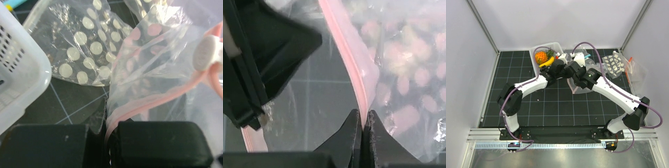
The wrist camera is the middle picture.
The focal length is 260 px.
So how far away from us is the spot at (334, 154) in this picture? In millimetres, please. That's 83 millimetres.
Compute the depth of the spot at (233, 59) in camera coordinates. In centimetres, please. It's roughly 13.2 centimetres from the lens.
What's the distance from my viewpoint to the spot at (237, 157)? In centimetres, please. Around 3.6 centimetres.
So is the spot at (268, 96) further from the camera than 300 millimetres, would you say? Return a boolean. False
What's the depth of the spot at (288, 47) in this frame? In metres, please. Around 0.182 metres.
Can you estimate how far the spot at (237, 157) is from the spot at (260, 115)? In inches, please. 4.7 inches
